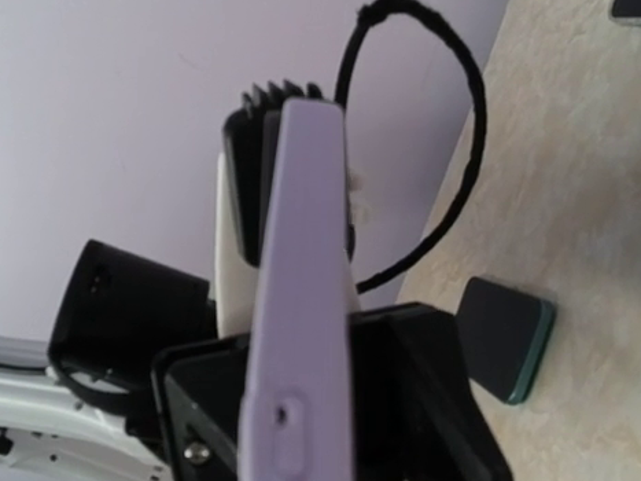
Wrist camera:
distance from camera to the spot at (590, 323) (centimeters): 39.0
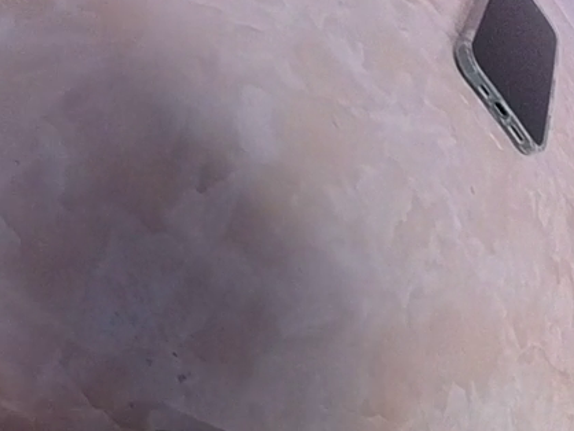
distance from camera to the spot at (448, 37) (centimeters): 23.0
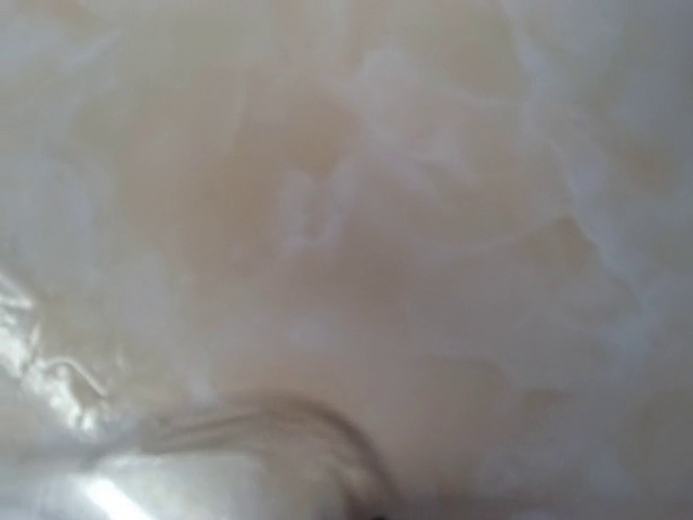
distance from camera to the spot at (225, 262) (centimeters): 9.7
